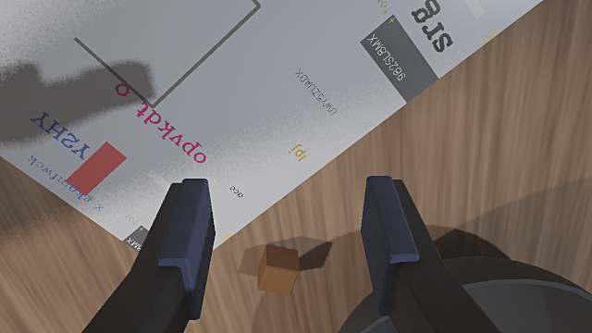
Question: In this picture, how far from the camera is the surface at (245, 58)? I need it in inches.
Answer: 8.3 inches.

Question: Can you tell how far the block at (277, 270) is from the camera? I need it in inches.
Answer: 10.0 inches.

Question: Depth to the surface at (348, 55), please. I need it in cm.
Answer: 21.4 centimetres.

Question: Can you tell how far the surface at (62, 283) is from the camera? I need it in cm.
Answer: 27.6 centimetres.

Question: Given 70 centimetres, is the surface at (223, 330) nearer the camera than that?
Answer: Yes.

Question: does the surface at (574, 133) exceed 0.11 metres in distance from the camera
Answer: Yes.

